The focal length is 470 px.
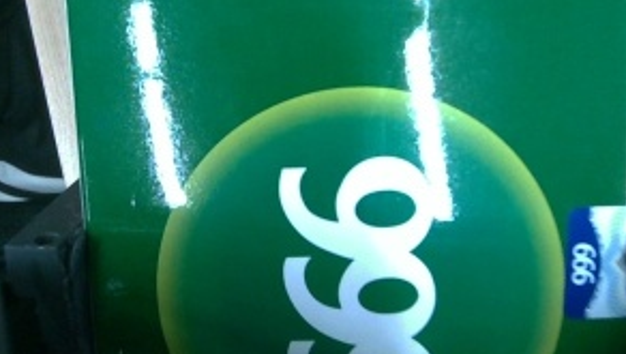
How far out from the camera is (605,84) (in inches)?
2.55

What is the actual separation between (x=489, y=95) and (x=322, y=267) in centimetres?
3.4

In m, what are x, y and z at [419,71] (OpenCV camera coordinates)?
(0.014, -0.014, 0.064)

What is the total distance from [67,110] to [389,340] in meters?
0.168

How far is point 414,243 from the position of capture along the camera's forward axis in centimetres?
6.8

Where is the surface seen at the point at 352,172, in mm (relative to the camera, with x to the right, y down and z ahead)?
(6, -1, 66)

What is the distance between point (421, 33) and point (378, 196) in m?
0.023

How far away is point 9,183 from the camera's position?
316 millimetres

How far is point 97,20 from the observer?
0.207 ft

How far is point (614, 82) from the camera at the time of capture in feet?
0.213

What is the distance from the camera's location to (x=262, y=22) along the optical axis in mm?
62

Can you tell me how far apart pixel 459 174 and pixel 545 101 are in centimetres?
1.5

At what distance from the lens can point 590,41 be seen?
0.063m

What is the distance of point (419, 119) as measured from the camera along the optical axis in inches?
2.55

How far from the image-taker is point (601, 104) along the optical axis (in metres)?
0.065

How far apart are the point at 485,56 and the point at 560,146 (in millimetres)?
17

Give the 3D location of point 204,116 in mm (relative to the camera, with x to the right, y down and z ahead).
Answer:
(-15, -9, 65)

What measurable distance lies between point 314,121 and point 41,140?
28.4cm
